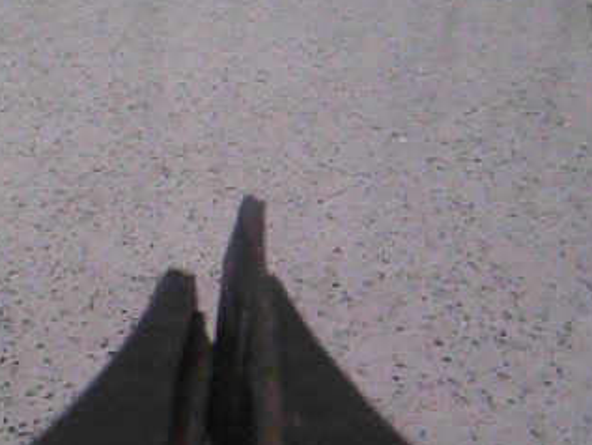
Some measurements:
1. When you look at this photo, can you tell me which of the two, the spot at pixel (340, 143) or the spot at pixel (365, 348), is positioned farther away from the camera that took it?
spot at pixel (340, 143)
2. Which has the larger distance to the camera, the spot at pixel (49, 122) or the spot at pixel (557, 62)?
spot at pixel (557, 62)
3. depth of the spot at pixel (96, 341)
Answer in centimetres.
28.5
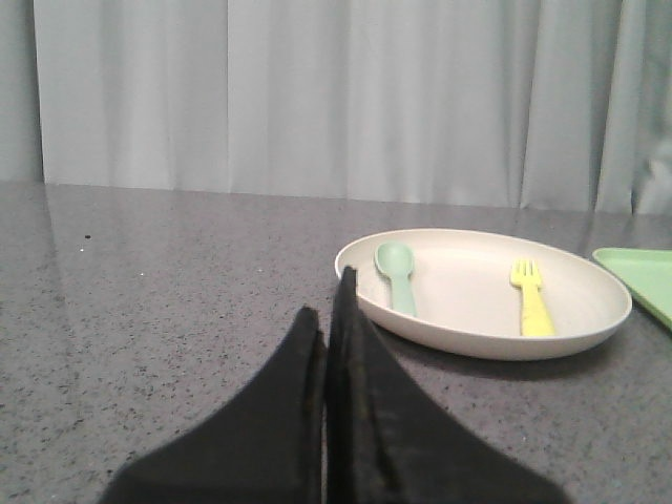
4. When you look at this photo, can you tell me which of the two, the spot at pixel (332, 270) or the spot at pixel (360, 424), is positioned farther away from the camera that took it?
spot at pixel (332, 270)
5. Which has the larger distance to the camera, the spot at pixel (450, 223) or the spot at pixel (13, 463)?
spot at pixel (450, 223)
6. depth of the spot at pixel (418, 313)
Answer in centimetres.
39.8
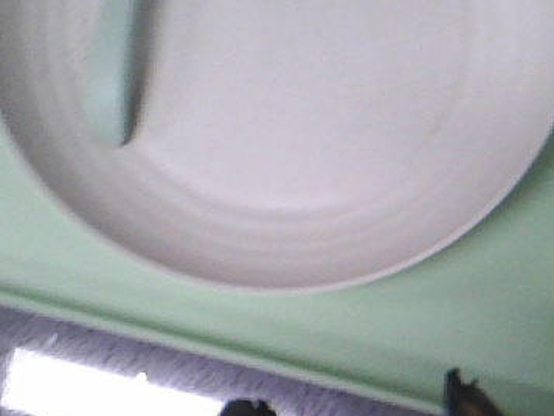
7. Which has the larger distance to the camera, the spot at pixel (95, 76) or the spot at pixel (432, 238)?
spot at pixel (95, 76)
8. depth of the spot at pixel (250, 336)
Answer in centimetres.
29.8
